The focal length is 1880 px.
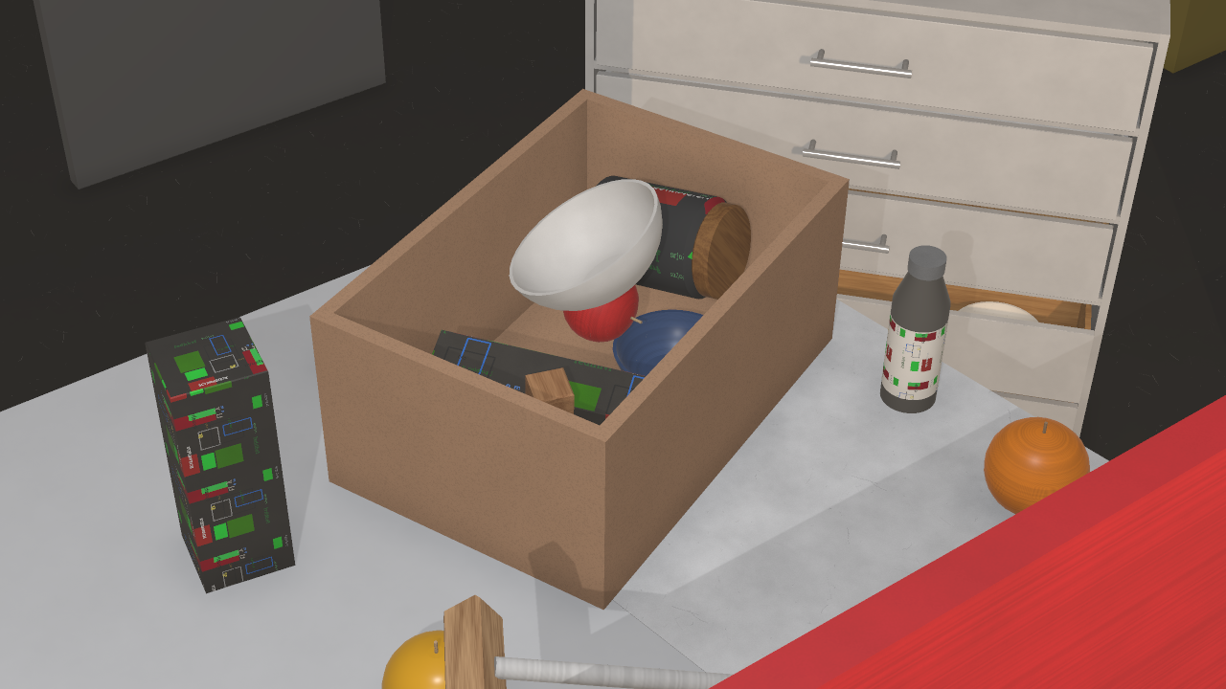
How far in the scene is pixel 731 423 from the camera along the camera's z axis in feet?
4.952

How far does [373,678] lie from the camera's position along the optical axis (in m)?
1.356

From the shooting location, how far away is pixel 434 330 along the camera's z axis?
1550 millimetres

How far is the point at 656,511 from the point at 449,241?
0.282 meters

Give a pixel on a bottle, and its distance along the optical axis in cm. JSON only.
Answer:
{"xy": [917, 333], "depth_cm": 152.9}

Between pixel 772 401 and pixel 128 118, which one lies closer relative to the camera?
pixel 772 401

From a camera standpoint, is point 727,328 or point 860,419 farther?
point 860,419

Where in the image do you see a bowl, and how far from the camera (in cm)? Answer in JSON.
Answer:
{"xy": [590, 247], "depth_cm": 157.9}

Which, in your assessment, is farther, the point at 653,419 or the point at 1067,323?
the point at 1067,323

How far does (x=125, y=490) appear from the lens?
4.934ft

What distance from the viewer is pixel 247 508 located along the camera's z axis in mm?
1385

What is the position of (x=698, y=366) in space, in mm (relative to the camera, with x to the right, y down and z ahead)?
(64, 16, 1404)

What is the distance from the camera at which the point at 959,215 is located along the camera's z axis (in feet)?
8.539

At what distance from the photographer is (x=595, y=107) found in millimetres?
1643

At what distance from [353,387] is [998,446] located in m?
0.499

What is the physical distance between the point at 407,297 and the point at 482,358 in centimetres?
8.4

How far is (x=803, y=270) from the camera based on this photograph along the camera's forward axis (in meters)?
1.531

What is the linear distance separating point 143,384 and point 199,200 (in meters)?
1.776

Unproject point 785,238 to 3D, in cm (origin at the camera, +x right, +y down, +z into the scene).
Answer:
(13.6, -8.3, 148.7)
